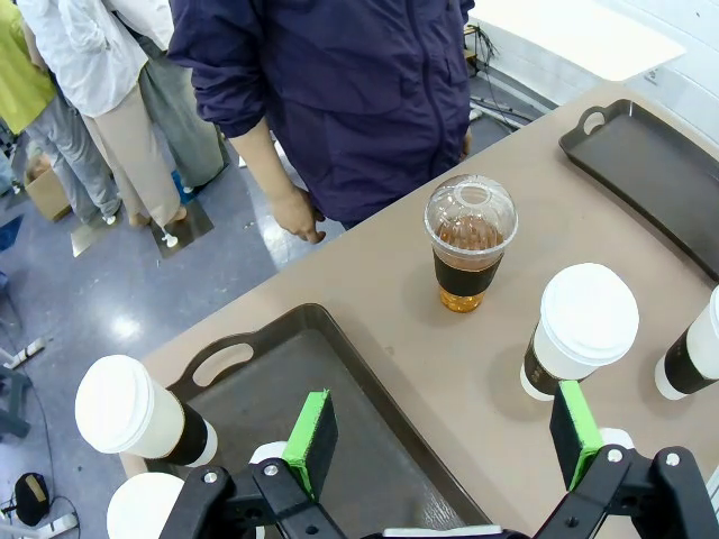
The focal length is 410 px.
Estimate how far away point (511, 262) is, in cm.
51.8
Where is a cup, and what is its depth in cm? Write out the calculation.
Position in the image: (470, 213)
Endpoints: (424, 221), (500, 259)
Size in pixels = √((500 - 424)² + (259 - 221)²) = 85 px
Real size ≈ 8.3 cm
Depth = focal length · real size / size in pixels = 410 · 8.3 / 85 = 40.0 cm
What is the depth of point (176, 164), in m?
1.856
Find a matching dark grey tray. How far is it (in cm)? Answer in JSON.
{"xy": [388, 482], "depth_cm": 39.0}
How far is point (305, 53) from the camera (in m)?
0.496
